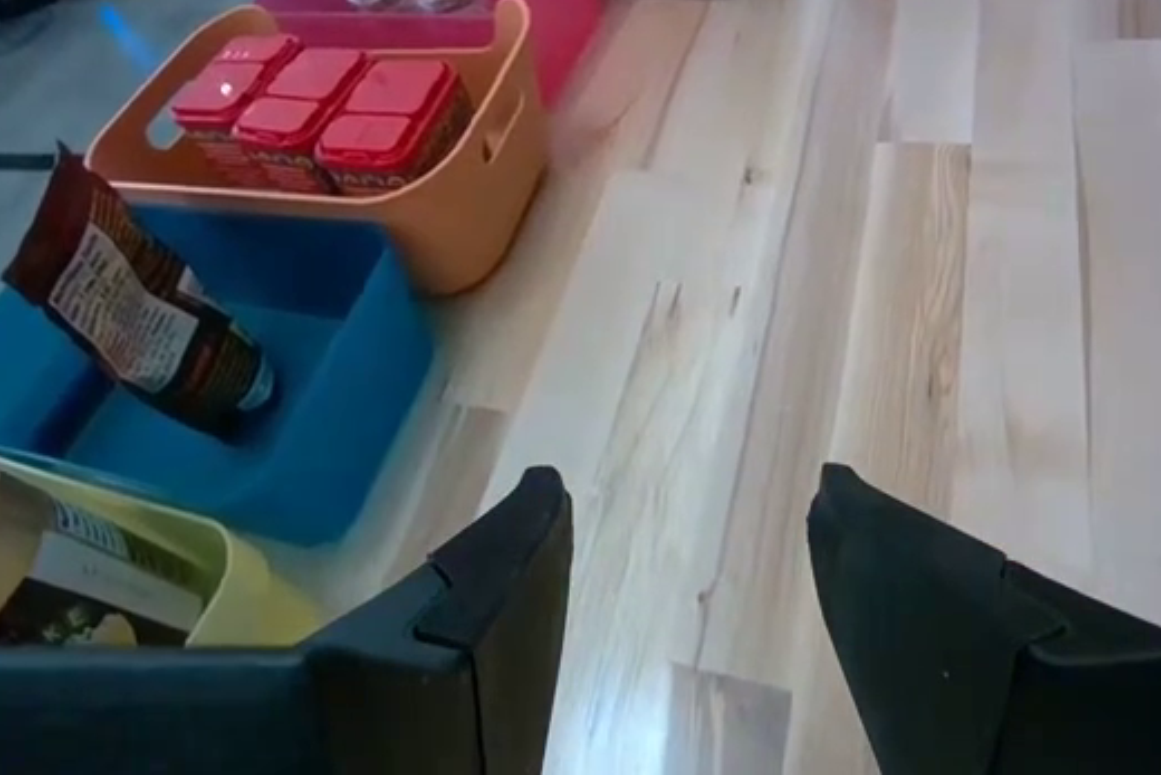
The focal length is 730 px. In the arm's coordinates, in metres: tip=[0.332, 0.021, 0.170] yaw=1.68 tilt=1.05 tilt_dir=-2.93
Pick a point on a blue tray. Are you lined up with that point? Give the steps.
Blue tray: pixel (347, 454)
Where the gripper would land if lowered vertically: (742, 752)
Gap right in the picture ≈ -0.141 m
Gap up in the picture ≈ 0.104 m
Picture right, in the arm's axes = (cos(yaw), sin(yaw)) = (cos(1.68), sin(1.68)) = (-0.109, 0.994)
Picture up, in the arm's axes = (-sin(yaw), cos(yaw)) = (-0.994, -0.109)
Move = gap right × picture right + gap up × picture up = -0.141 × (-0.109, 0.994) + 0.104 × (-0.994, -0.109) = (-0.088, -0.151) m
Target = tip + move = (0.332, 0.021) + (-0.088, -0.151) = (0.244, -0.130) m
Length of the move = √((-0.088)² + (-0.151)²) = 0.175 m
Lined up (within 0.02 m)? 0.175 ≥ 0.02, so no
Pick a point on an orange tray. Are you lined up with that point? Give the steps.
Orange tray: pixel (485, 161)
Where the gripper would land if lowered vertically: (742, 752)
Gap right in the picture ≈ -0.087 m
Gap up in the picture ≈ 0.232 m
Picture right, in the arm's axes = (cos(yaw), sin(yaw)) = (cos(1.68), sin(1.68)) = (-0.109, 0.994)
Picture up, in the arm's axes = (-sin(yaw), cos(yaw)) = (-0.994, -0.109)
Move = gap right × picture right + gap up × picture up = -0.087 × (-0.109, 0.994) + 0.232 × (-0.994, -0.109) = (-0.221, -0.112) m
Target = tip + move = (0.332, 0.021) + (-0.221, -0.112) = (0.111, -0.091) m
Length of the move = √((-0.221)² + (-0.112)²) = 0.248 m
Lined up (within 0.02 m)? 0.248 ≥ 0.02, so no
